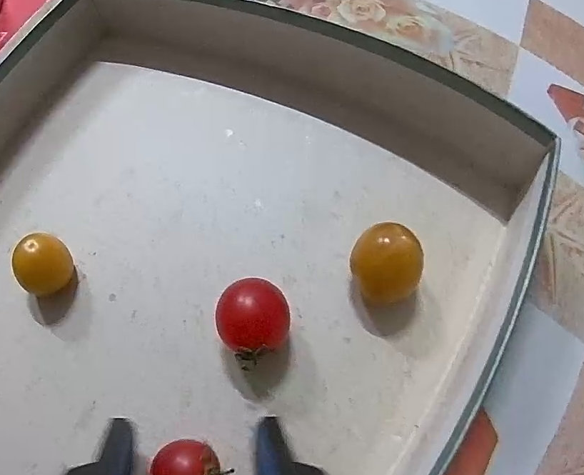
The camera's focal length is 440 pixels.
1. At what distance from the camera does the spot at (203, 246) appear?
About 0.146 metres
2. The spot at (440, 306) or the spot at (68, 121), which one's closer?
The spot at (440, 306)
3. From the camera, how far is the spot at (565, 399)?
About 0.126 metres
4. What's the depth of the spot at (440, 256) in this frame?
About 0.144 metres
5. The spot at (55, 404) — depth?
About 0.123 metres
